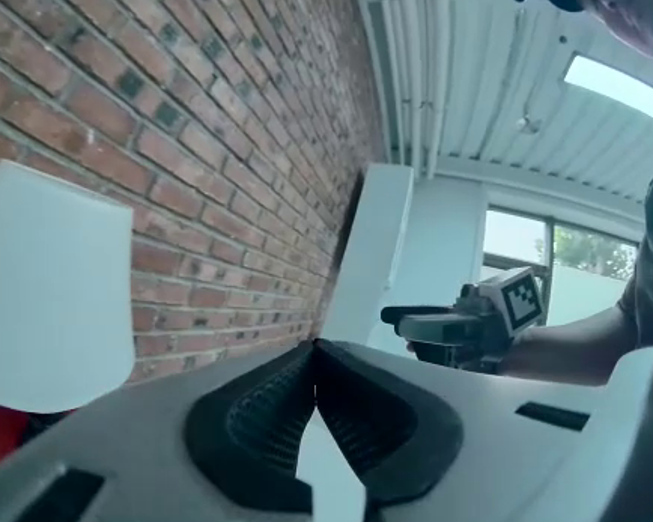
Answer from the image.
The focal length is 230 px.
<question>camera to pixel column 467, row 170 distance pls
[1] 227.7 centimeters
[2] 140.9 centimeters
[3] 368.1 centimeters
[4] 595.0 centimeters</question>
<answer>1</answer>
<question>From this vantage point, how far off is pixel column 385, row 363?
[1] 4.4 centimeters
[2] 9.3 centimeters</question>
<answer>2</answer>
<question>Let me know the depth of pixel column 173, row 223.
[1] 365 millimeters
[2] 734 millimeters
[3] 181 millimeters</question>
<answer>1</answer>
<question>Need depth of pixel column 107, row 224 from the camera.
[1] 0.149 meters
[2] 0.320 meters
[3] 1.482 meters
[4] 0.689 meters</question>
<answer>1</answer>
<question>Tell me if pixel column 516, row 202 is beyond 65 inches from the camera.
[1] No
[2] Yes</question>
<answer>2</answer>
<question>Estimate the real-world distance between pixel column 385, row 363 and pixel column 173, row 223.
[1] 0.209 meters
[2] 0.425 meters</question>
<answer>2</answer>
